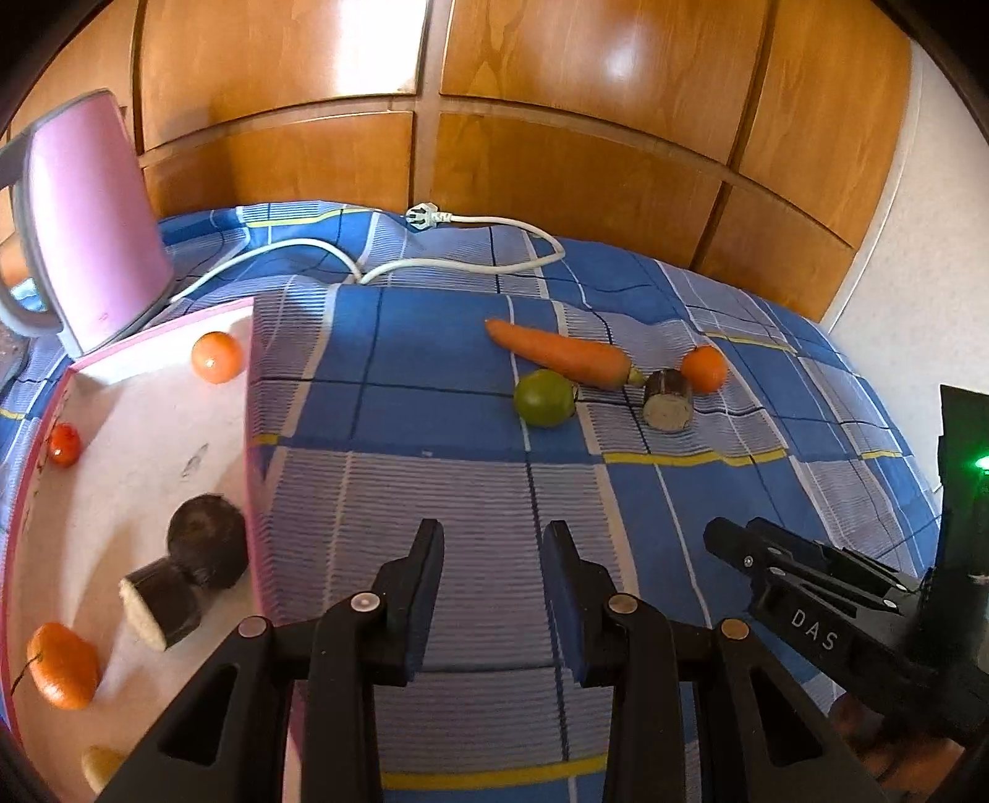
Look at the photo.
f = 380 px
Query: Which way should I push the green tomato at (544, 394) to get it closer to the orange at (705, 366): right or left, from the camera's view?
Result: right
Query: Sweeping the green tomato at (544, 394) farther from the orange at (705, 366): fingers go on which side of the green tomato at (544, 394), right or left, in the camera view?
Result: right
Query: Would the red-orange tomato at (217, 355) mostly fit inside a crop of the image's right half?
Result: no
